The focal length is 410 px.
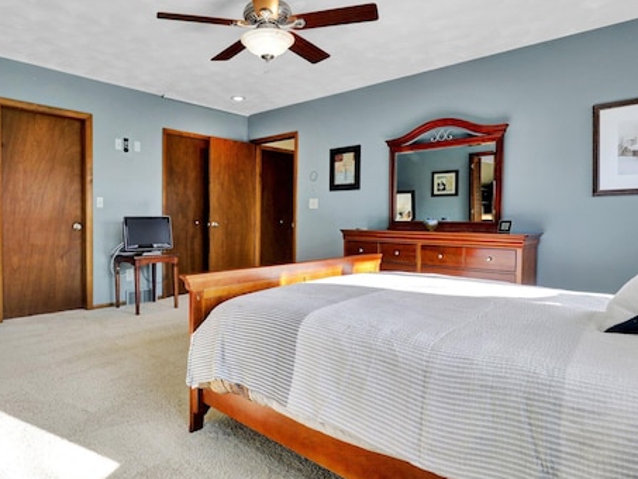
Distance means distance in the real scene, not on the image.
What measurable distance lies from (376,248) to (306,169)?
1.62 metres

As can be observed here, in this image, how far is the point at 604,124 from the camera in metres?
3.35

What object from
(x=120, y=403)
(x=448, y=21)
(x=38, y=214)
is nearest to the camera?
(x=120, y=403)

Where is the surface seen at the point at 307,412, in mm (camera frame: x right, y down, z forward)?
(-46, 584, 1412)

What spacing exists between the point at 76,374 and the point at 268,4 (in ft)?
8.23

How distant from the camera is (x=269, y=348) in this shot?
1536 millimetres

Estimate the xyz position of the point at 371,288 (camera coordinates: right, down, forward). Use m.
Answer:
(0.25, 0.24, 2.07)

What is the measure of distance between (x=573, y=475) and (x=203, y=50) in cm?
359

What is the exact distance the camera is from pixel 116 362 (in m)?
2.72

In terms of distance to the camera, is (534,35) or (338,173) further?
(338,173)

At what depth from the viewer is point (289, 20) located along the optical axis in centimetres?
226

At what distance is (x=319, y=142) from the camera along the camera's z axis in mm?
5060

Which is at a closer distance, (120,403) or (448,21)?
(120,403)

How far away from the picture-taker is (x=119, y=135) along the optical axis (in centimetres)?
435

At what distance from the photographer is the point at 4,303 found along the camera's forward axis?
144 inches

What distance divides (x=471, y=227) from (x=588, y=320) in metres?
2.48

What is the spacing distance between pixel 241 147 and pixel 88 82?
2080mm

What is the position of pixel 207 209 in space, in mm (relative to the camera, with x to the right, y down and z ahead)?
(-1516, -413, 5358)

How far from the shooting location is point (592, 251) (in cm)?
347

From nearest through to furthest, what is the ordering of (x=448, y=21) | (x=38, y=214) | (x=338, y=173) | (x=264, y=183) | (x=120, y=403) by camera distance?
(x=120, y=403) < (x=448, y=21) < (x=38, y=214) < (x=338, y=173) < (x=264, y=183)

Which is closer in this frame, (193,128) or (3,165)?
(3,165)

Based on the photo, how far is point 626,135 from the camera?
10.8 ft

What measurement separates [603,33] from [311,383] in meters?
3.54
